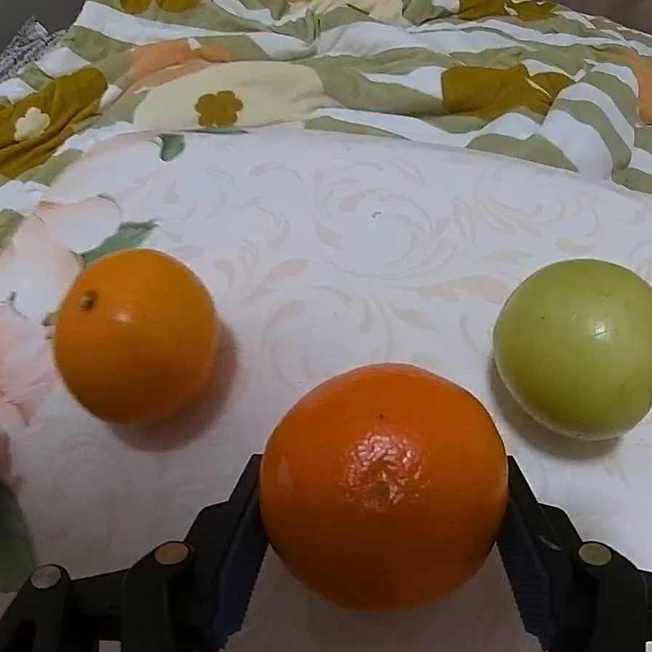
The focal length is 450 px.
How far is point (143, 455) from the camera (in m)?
0.138
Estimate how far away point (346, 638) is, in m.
0.111
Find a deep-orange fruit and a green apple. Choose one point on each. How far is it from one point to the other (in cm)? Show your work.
Deep-orange fruit: at (384, 472), depth ≈ 8.1 cm
Green apple: at (583, 334), depth ≈ 10.6 cm
Offset across the image ≈ 5.8 cm
Depth offset = 10.6 − 8.1 = 2.5 cm
Total distance = √(offset across the image² + depth offset²) = √(5.8² + 2.5²) = 6.3 cm
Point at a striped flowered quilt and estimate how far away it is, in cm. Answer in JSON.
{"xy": [405, 51], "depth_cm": 57.1}
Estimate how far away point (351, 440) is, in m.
0.084
